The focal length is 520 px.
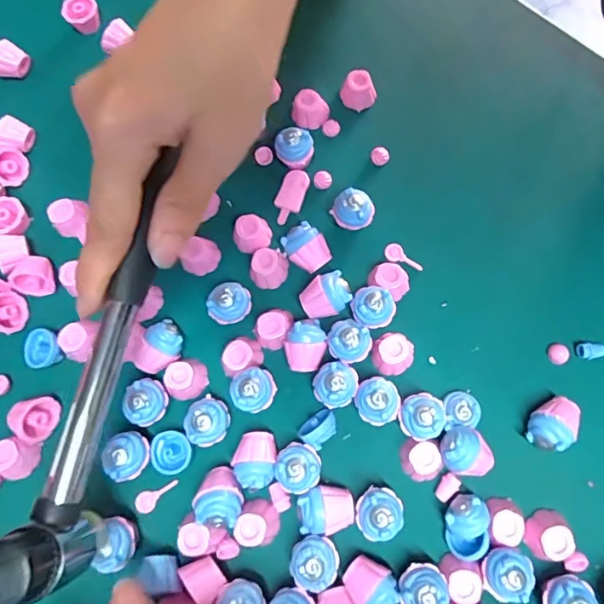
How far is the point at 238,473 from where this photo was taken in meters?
0.238

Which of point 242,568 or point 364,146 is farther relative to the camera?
point 364,146

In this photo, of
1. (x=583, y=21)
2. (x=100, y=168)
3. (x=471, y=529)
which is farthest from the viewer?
(x=583, y=21)

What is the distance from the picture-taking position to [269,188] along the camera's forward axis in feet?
0.930

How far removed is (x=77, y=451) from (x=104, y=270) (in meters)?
0.068

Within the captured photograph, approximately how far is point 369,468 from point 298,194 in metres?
0.145

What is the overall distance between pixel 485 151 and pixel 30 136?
0.257 m

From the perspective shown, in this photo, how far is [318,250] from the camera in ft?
0.859

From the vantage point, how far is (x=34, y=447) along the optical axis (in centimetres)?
26.2

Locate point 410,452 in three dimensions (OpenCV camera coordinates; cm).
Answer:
(4.9, 6.7, 23.8)

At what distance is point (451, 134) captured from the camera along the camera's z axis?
0.954ft

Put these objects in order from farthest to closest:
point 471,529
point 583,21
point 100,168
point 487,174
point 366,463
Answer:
point 583,21
point 487,174
point 366,463
point 471,529
point 100,168

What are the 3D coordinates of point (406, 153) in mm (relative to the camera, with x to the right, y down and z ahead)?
(59, -84, 285)

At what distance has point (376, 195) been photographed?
280 millimetres

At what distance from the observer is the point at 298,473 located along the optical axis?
233 mm

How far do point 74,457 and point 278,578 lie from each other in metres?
0.106

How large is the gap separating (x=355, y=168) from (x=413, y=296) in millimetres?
79

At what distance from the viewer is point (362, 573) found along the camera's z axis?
0.227m

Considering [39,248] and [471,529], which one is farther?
[39,248]

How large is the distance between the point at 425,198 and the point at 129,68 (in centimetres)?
16.1

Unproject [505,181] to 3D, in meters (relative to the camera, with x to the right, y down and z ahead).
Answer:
(0.114, -0.068, 0.280)

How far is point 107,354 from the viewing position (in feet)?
0.714

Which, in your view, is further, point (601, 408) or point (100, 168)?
point (601, 408)
